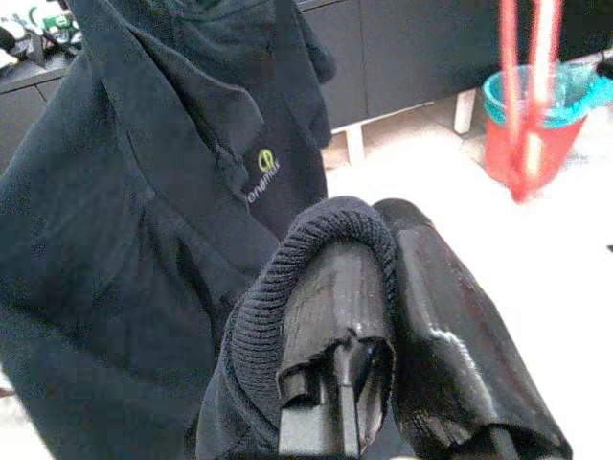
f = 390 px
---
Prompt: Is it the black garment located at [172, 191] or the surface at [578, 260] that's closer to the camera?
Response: The black garment located at [172, 191] is closest.

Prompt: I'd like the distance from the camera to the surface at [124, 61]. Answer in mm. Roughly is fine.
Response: 217 millimetres from the camera.

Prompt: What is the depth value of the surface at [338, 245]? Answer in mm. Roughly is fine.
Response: Looks like 69 millimetres.

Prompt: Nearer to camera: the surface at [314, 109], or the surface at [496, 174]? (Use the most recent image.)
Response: The surface at [314, 109] sits closer.

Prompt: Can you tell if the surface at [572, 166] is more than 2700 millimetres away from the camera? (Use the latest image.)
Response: no

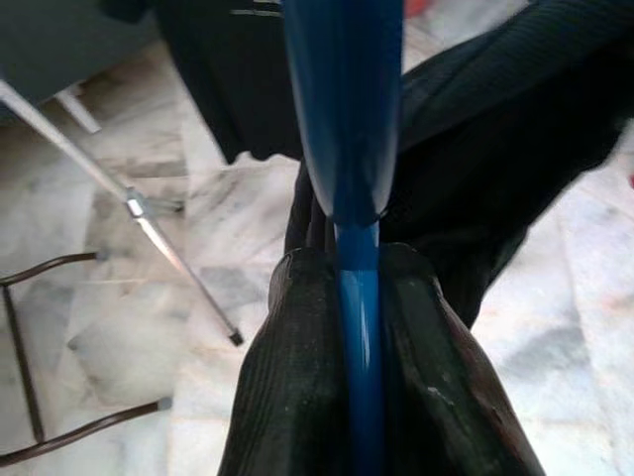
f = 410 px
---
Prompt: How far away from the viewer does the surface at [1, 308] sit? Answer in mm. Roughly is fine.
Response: It's 1075 millimetres away.

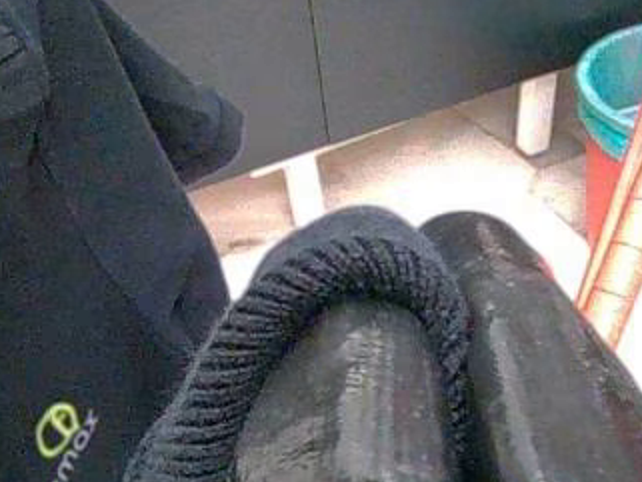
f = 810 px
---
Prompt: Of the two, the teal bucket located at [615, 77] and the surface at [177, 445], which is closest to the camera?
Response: The surface at [177, 445] is closer to the camera.

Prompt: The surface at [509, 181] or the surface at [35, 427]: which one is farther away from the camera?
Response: The surface at [509, 181], I'd say.

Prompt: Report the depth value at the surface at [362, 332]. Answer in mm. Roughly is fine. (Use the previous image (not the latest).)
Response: I'd say 70 millimetres.

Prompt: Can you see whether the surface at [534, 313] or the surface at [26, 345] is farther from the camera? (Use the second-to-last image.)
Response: The more distant is the surface at [26, 345].

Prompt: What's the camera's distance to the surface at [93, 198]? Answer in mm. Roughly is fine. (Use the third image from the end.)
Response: About 225 millimetres.

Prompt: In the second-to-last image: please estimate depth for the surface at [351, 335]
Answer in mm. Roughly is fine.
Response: 70 millimetres.

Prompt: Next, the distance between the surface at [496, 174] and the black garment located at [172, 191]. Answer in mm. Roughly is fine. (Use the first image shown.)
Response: roughly 1073 millimetres

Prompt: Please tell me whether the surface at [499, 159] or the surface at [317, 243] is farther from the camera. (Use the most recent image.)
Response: The surface at [499, 159], it's more distant.

